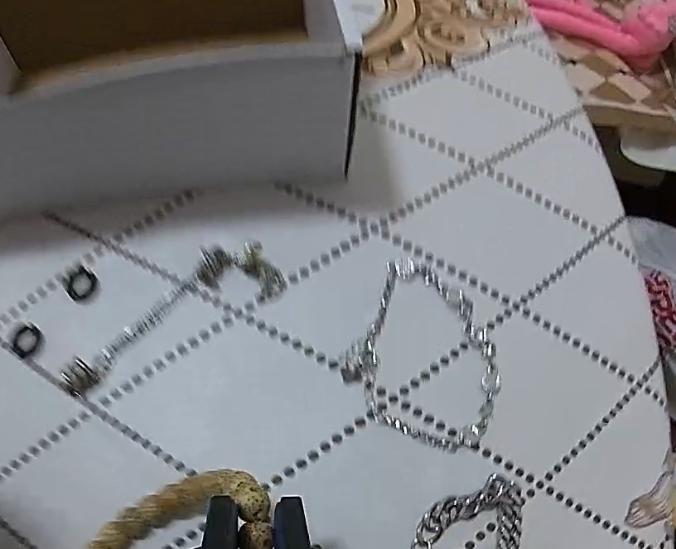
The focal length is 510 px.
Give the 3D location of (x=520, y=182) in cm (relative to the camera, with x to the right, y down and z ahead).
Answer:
(8.4, -4.4, 22.2)

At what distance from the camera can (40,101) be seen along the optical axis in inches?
5.86

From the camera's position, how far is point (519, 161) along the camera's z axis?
0.229m

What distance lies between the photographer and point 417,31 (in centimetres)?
27.0

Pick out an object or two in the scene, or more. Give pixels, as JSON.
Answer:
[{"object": "pink plush toy", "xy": [639, 6]}, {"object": "tan beaded bracelet", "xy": [125, 530]}]

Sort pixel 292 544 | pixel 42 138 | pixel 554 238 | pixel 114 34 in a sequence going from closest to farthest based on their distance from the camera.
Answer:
pixel 292 544 < pixel 42 138 < pixel 554 238 < pixel 114 34

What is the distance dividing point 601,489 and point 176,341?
0.557ft

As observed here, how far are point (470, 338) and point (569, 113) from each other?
5.98 inches

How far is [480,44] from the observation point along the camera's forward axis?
0.270 metres

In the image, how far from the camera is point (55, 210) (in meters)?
0.202

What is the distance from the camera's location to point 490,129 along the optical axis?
236 mm

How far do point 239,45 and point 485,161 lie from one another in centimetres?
13.8

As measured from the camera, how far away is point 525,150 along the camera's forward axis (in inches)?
9.14

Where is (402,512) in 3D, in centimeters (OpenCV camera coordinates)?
(2.3, 7.7, 15.5)

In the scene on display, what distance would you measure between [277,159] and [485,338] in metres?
0.104

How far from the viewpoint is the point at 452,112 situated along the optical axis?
0.239 m

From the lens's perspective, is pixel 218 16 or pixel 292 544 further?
pixel 218 16

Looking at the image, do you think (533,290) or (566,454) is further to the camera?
(533,290)
